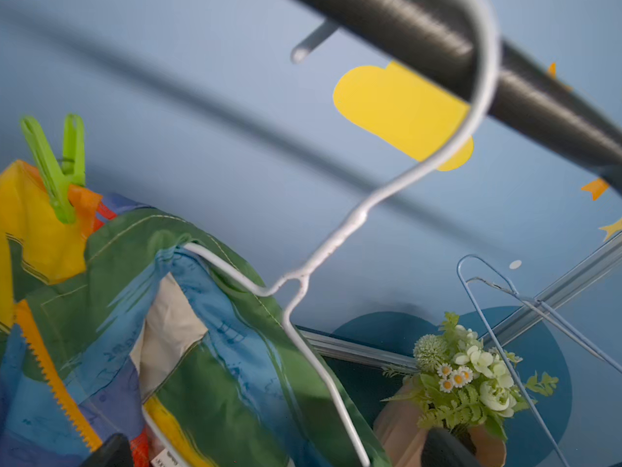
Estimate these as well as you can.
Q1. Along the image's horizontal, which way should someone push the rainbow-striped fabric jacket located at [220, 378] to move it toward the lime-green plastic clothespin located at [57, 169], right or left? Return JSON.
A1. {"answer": "left"}

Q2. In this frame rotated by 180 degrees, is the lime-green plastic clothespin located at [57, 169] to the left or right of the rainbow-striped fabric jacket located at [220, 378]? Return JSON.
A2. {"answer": "right"}

